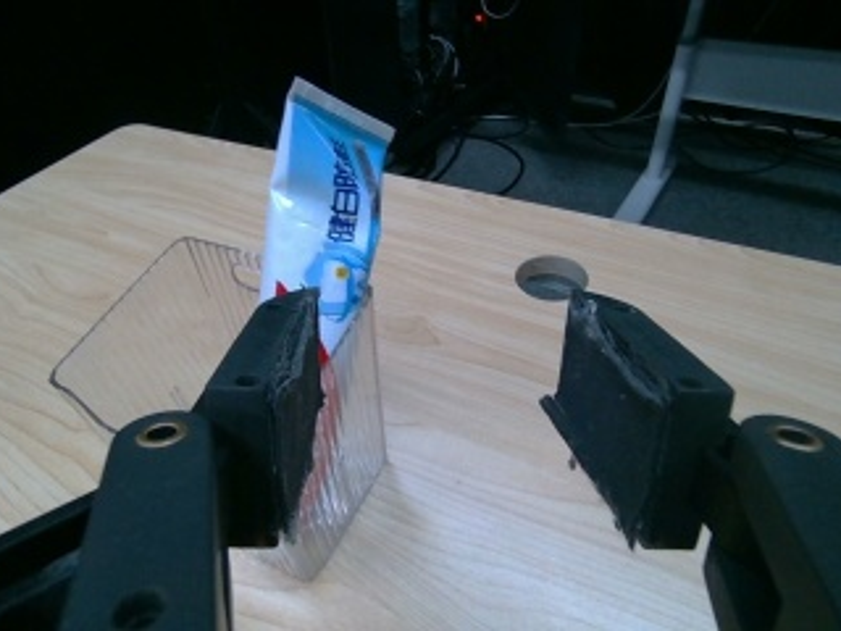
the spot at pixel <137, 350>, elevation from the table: 3.3 inches
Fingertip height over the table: 7.2 inches
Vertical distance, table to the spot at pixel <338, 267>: 5.1 inches
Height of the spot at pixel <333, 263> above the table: 5.2 inches
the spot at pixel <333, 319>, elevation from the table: 4.5 inches
